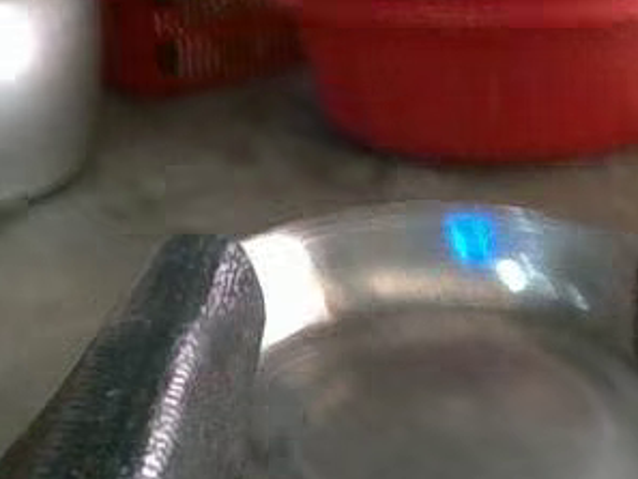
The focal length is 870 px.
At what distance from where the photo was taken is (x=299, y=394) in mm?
277

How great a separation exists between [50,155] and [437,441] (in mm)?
273

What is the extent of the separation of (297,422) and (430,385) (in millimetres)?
44

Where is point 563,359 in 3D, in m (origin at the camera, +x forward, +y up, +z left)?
(0.282, -0.039, -0.080)

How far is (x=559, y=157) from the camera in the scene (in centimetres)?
44.6

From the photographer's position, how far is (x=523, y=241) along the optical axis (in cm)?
31.0

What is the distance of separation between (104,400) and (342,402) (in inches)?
8.20

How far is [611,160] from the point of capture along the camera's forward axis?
45.2 centimetres

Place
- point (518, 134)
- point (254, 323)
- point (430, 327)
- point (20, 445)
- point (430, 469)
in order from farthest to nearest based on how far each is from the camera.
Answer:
point (518, 134) > point (430, 327) > point (430, 469) > point (254, 323) > point (20, 445)

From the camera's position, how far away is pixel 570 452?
243 millimetres

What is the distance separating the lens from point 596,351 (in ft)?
0.93

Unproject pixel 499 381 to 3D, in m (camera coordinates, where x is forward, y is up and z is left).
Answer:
(0.275, -0.045, -0.057)

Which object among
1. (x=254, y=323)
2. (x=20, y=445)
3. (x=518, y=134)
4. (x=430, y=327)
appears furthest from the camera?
(x=518, y=134)

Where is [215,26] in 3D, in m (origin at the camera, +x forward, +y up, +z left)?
(0.612, 0.151, 0.072)

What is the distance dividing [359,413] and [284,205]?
17.6cm

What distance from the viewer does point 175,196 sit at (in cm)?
44.4

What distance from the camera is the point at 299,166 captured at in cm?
47.5

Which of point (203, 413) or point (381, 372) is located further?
point (381, 372)

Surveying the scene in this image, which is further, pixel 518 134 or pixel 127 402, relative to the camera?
pixel 518 134

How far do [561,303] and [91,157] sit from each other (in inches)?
12.06

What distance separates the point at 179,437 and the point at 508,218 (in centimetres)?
26.0

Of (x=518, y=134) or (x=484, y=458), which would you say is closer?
(x=484, y=458)

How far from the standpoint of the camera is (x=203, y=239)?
95 mm
